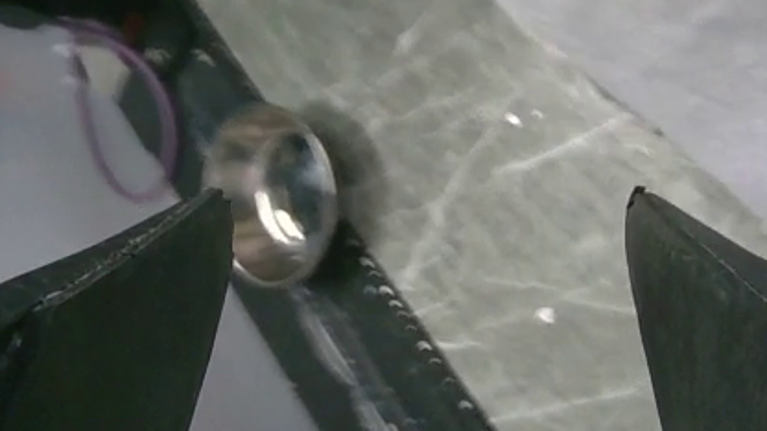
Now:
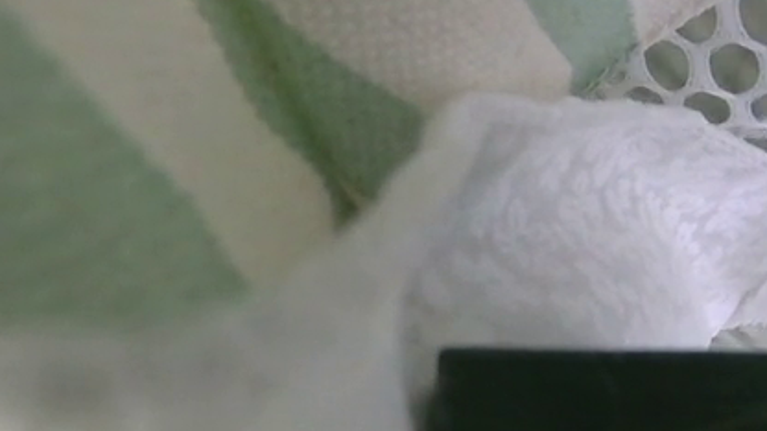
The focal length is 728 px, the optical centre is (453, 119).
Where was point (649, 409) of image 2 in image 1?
on the gripper
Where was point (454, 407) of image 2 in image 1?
on the gripper
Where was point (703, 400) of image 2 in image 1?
on the gripper
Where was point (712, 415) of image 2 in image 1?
on the gripper
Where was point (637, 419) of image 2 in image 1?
on the gripper
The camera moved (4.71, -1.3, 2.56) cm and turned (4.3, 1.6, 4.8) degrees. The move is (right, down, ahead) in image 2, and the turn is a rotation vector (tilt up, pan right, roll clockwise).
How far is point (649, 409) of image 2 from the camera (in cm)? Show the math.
Match in image 1: it moves with the camera, so can't triangulate
Depth ≈ 3.2 cm
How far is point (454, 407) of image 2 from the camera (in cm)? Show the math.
Match in image 1: it moves with the camera, so can't triangulate
Depth ≈ 3.5 cm
